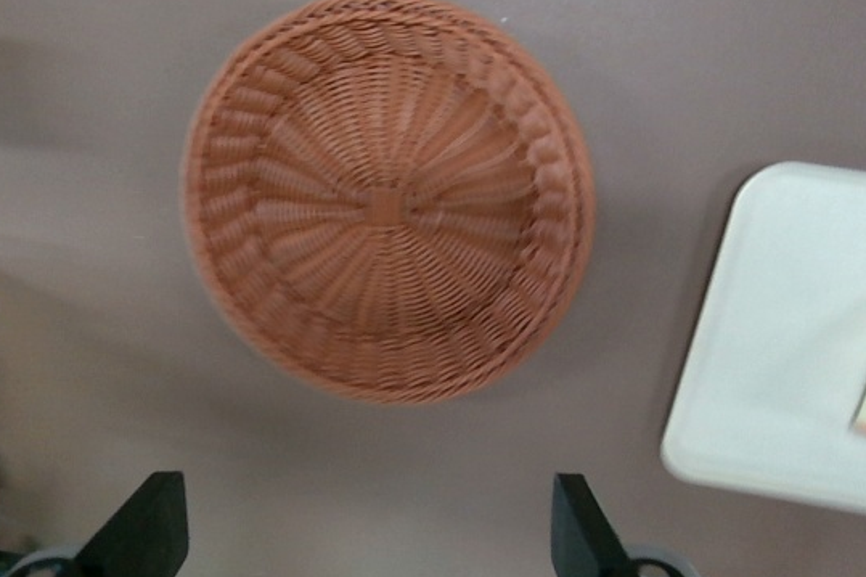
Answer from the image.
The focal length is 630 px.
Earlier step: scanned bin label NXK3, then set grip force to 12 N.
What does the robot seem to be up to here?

Possibly moving an item between the tray and basket

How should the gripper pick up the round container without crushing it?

Grip the rim gently

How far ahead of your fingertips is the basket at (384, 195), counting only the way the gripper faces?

~32.4 cm

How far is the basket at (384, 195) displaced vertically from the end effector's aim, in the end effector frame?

up: 6.6 cm

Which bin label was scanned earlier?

NXK3

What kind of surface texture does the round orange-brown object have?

Woven, like wicker

